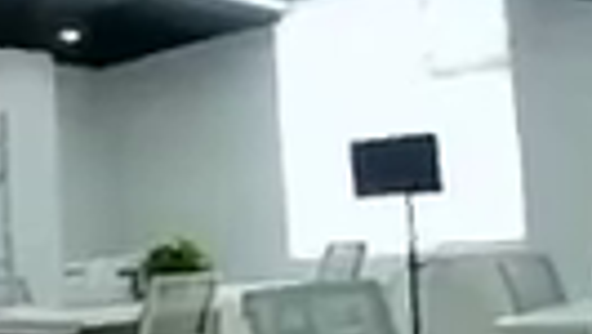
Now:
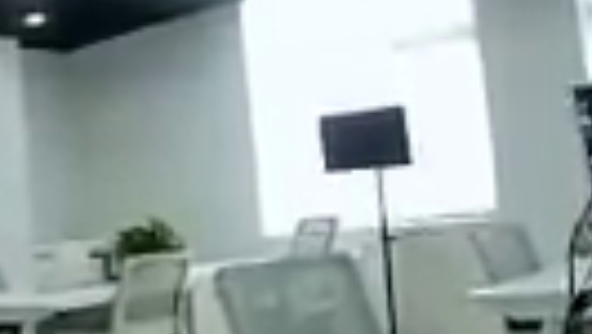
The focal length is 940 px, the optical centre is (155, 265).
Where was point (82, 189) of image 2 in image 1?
[112, 206]
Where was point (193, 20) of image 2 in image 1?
[227, 41]
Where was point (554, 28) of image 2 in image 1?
[588, 60]
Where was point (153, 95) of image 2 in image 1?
[185, 115]
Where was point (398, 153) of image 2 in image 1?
[428, 180]
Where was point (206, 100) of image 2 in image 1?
[238, 122]
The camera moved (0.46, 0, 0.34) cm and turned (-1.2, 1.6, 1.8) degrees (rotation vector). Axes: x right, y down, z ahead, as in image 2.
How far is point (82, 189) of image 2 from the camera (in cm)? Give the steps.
In image 1: (112, 206)
Lens distortion: small
With the camera's turn undone = (112, 206) rotated by (1.2, -1.6, -1.8) degrees = (83, 188)
Parallax in x = 83 - 82 = 1 px, too small to triangulate
Depth by eye ~ 667.9 cm
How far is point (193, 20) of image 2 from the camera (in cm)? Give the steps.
In image 1: (227, 41)
Lens distortion: too large to triangulate
Depth by eye ~ 612.3 cm
